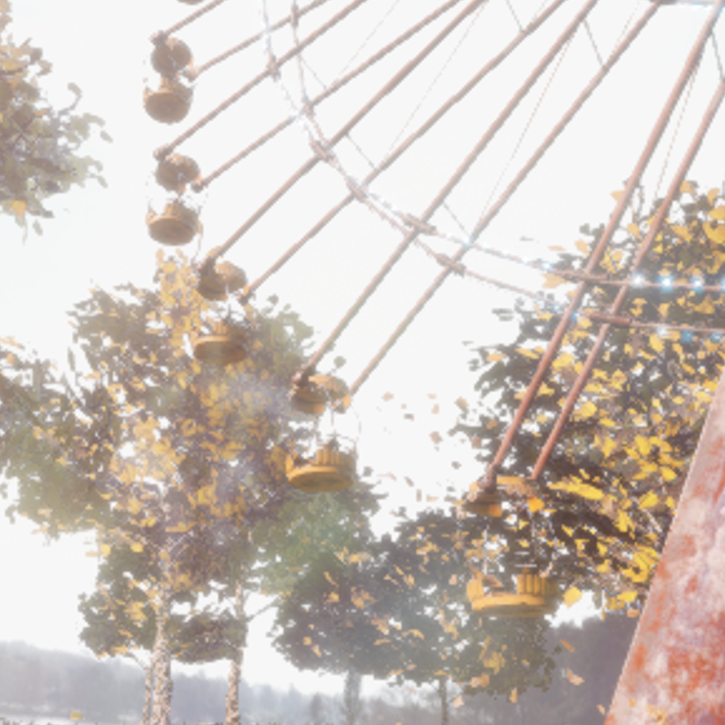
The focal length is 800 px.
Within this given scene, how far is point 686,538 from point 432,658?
23951 millimetres

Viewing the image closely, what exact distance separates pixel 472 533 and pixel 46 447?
84.4 feet

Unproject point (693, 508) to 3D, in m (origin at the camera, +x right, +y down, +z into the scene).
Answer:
(4.27, 2.05, 11.91)

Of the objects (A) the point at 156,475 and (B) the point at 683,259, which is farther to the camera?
(A) the point at 156,475

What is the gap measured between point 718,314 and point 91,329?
32.0 meters

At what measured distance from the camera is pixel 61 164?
40355mm

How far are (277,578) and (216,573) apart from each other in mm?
12224

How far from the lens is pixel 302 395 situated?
21.0m

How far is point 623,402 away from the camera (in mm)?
28371

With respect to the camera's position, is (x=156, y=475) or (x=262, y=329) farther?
(x=262, y=329)

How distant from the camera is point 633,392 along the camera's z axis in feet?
91.9

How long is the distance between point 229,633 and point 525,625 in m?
22.3

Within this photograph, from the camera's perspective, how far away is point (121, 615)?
45.7 m

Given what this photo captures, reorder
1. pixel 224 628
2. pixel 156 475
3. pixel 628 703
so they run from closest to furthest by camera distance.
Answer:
pixel 628 703
pixel 156 475
pixel 224 628

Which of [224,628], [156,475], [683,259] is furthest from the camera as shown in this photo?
[224,628]

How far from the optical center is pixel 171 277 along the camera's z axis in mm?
56031

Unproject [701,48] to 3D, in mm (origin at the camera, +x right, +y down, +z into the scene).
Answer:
(6433, -6166, 18624)

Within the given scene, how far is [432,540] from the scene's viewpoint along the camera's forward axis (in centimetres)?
3607

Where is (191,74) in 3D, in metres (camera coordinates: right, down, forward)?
(-6.73, -10.76, 30.60)

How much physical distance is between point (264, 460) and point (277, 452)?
1.95 m

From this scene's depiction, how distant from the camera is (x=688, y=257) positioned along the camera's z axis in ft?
90.1

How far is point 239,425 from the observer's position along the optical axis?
2010 inches
